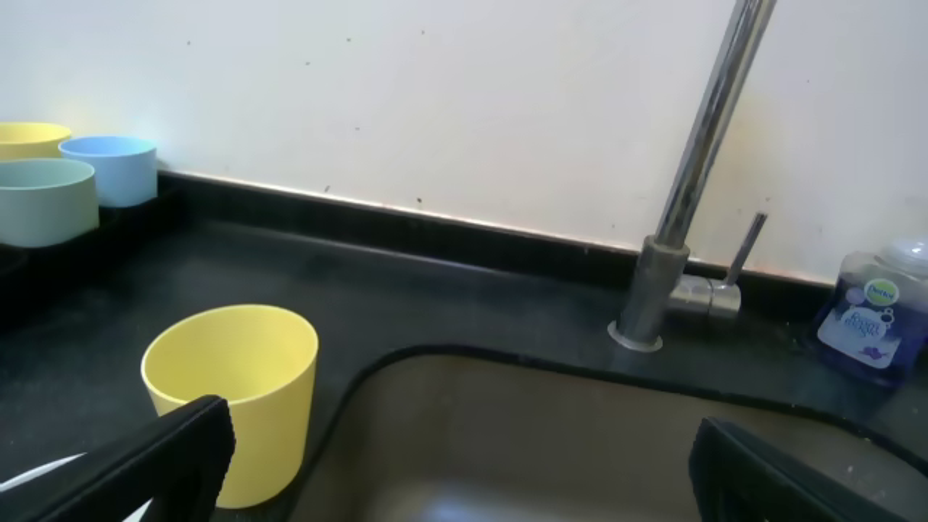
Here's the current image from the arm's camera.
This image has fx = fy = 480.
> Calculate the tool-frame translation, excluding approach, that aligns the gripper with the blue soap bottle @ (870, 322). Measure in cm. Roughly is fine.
right by 33 cm and down by 15 cm
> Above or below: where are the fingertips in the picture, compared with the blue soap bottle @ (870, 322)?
below
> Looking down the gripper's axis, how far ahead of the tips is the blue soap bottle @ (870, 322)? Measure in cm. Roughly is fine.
25 cm
